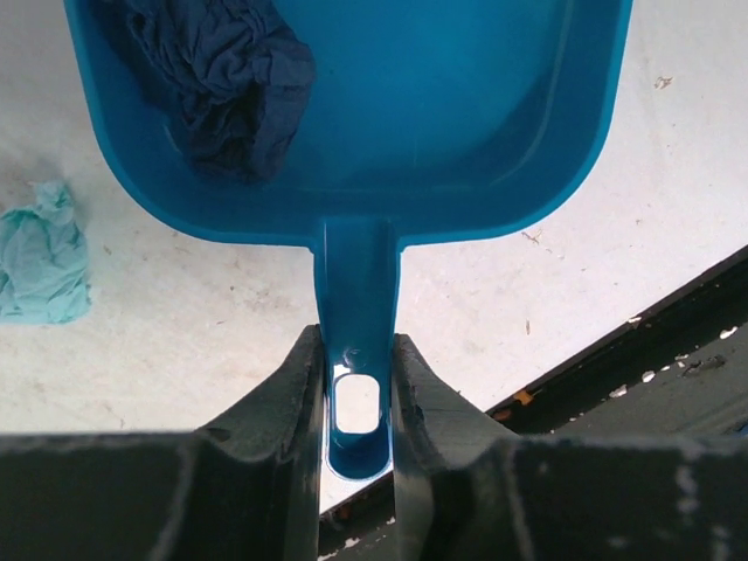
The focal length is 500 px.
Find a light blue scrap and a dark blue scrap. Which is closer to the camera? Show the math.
Light blue scrap: at (21, 285), depth ≈ 14.8 cm
Dark blue scrap: at (227, 53), depth ≈ 11.1 cm
Compare the depths: 11.1 < 14.8
Closer: dark blue scrap
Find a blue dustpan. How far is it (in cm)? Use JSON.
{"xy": [448, 143], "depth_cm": 13.8}
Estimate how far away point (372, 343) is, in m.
0.132
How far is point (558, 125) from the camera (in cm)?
12.7
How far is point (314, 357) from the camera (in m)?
0.117
